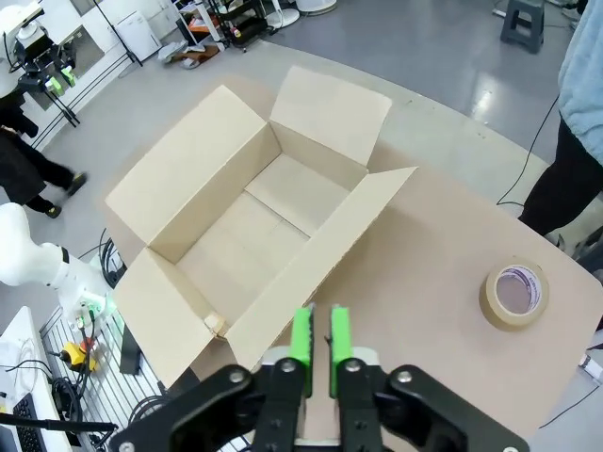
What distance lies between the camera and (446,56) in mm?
2036

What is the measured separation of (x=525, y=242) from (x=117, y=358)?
0.990 metres

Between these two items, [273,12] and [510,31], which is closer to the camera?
[510,31]

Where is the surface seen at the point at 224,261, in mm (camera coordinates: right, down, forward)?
(-153, 54, 651)

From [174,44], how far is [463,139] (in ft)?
9.686

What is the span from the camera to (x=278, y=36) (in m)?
2.693

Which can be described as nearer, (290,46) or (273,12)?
(290,46)

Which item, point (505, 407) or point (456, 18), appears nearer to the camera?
point (505, 407)

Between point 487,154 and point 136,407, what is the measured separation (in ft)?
6.160

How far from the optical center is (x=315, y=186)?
2.223ft

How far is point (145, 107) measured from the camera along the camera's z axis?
2686 mm

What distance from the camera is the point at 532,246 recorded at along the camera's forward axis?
499 millimetres

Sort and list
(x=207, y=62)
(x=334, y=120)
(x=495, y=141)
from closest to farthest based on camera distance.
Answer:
(x=334, y=120), (x=495, y=141), (x=207, y=62)

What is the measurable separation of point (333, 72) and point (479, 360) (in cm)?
222.2

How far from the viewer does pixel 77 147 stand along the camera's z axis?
276.4 centimetres

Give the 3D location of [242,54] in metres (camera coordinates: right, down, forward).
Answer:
(-0.533, -1.603, 2.680)

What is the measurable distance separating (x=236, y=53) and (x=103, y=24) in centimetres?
166.5

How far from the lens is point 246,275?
2.044 feet

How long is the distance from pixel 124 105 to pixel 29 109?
123.3 cm

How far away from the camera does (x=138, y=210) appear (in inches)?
23.27

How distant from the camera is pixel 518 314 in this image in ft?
1.370

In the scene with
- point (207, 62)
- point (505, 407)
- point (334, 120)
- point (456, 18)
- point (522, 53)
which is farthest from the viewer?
point (207, 62)

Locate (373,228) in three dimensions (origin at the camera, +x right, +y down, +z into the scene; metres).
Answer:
(0.129, -0.010, 0.602)
